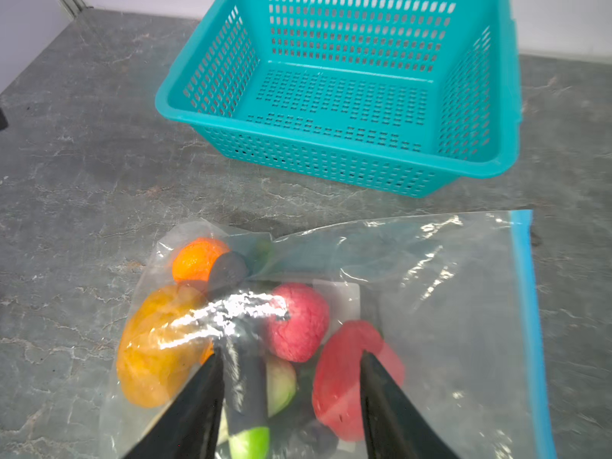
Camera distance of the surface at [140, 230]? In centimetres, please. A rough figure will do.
about 33 cm
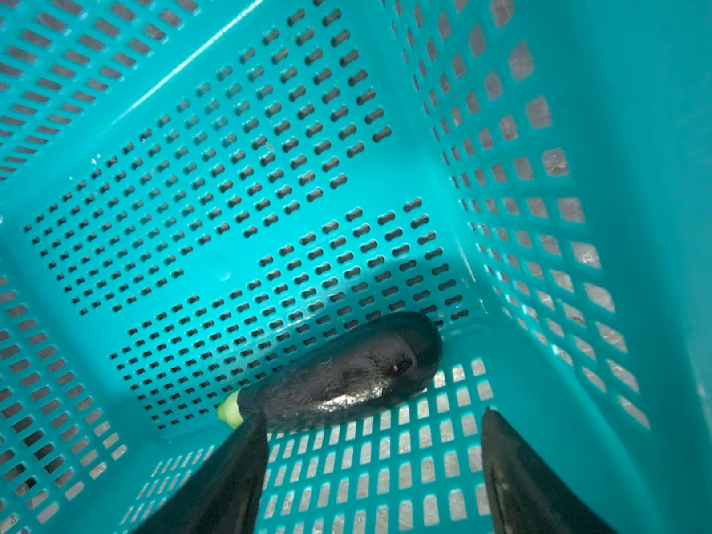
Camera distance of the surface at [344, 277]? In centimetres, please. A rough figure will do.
about 17 cm
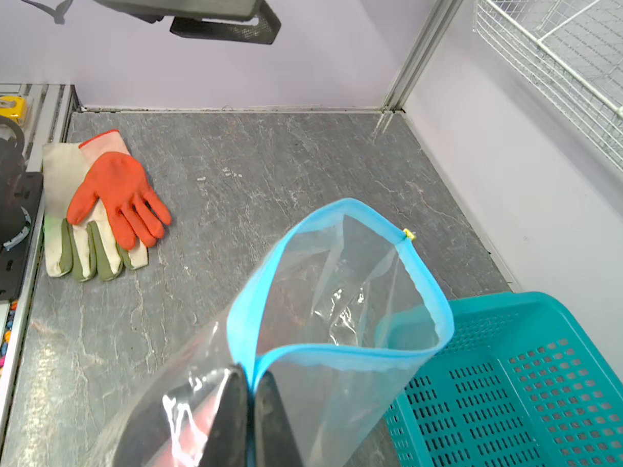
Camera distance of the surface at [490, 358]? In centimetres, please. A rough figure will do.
about 55 cm
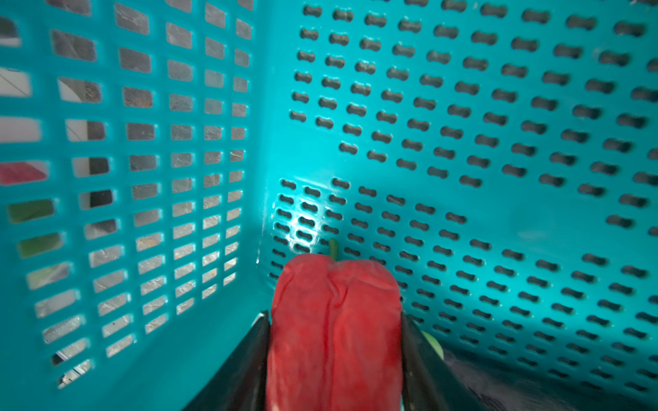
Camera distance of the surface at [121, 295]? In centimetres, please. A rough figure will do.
about 9 cm
